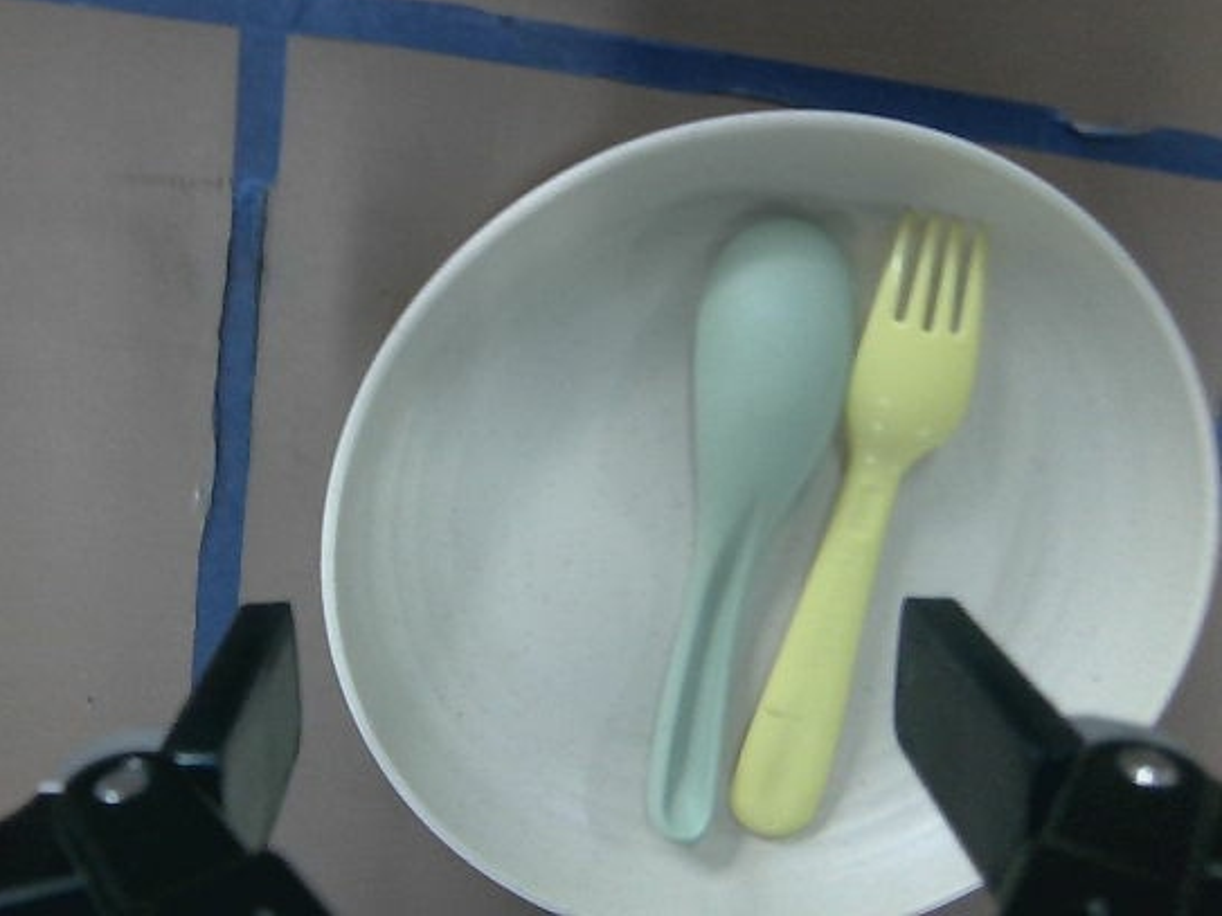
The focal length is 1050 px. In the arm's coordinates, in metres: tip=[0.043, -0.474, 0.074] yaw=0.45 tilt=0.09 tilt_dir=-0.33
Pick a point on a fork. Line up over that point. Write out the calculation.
Fork: at (914, 370)
Going straight down, the gripper lands at: (552, 430)
Gap right in the image ≈ 0.078 m
Gap up in the image ≈ 0.018 m
Image right, in the arm's axes = (cos(yaw), sin(yaw)) = (cos(0.45), sin(0.45)) = (0.900, 0.435)
Image up, in the arm's axes = (-sin(yaw), cos(yaw)) = (-0.435, 0.900)
Move = gap right × image right + gap up × image up = 0.078 × (0.900, 0.435) + 0.018 × (-0.435, 0.900) = (0.062, 0.050) m
Goal = tip + move = (0.043, -0.474) + (0.062, 0.050) = (0.105, -0.424) m
Length of the move = √(0.062² + 0.050²) = 0.080 m
Already lined up (within 0.02 m)? 0.080 ≥ 0.02, so no
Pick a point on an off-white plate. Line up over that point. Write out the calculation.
Off-white plate: at (509, 527)
Going straight down, the gripper lands at: (552, 430)
Gap right in the image ≈ -0.011 m
Gap up in the image ≈ -0.025 m
Image right, in the arm's axes = (cos(yaw), sin(yaw)) = (cos(0.45), sin(0.45)) = (0.900, 0.435)
Image up, in the arm's axes = (-sin(yaw), cos(yaw)) = (-0.435, 0.900)
Move = gap right × image right + gap up × image up = -0.011 × (0.900, 0.435) + (-0.025) × (-0.435, 0.900) = (0.001, -0.027) m
Goal = tip + move = (0.043, -0.474) + (0.001, -0.027) = (0.044, -0.501) m
Length of the move = √(0.001² + (-0.027)²) = 0.027 m
Already lined up (within 0.02 m)? 0.027 ≥ 0.02, so no
